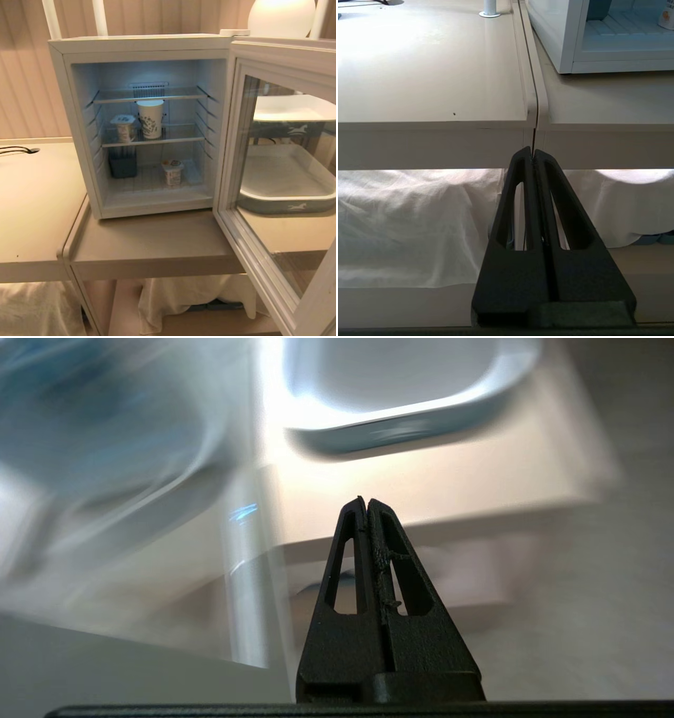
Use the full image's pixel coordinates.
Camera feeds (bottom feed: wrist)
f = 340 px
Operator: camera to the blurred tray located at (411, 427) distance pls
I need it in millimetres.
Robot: About 452 mm.
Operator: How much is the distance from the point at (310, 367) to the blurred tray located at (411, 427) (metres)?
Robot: About 0.261 m.
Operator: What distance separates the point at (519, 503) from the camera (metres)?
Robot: About 0.400 m.
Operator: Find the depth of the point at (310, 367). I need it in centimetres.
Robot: About 60.6 cm.
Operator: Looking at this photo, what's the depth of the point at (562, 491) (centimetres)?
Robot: About 39.2 cm.
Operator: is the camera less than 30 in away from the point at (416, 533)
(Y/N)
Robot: Y.
